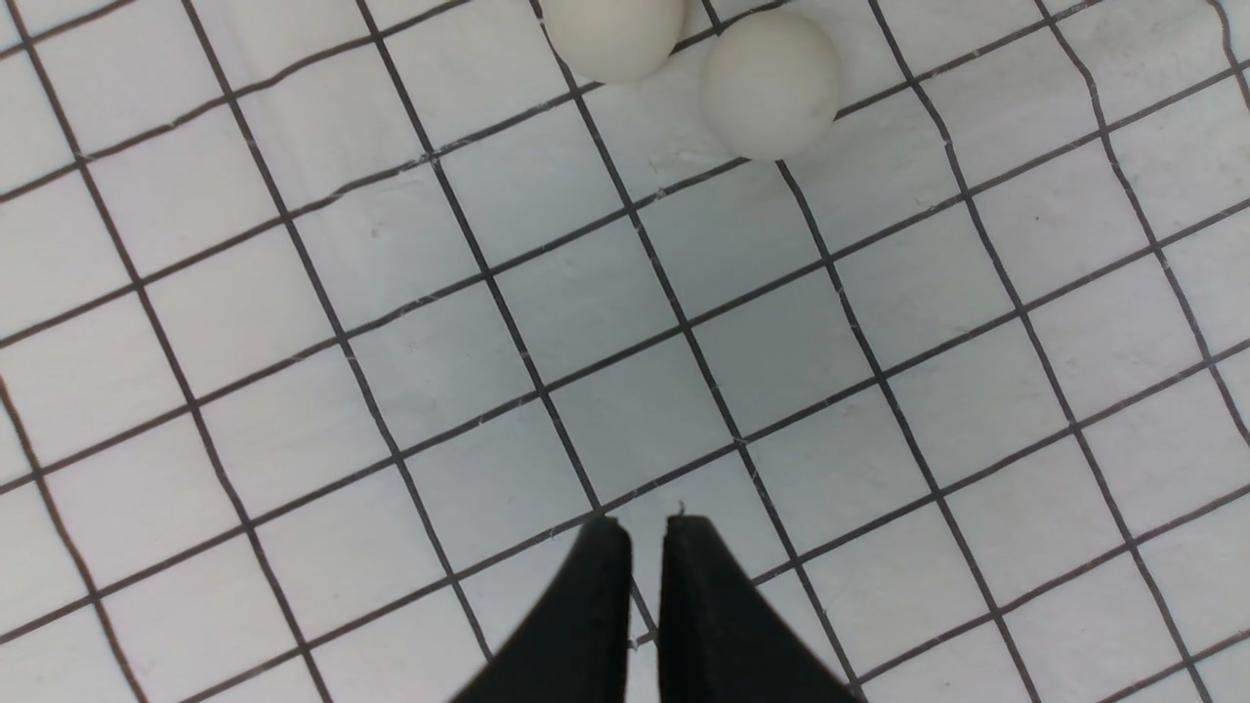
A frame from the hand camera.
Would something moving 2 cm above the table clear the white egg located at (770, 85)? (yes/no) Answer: No
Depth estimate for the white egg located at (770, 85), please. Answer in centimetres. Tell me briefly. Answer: The camera is 24 cm from the white egg located at (770, 85).
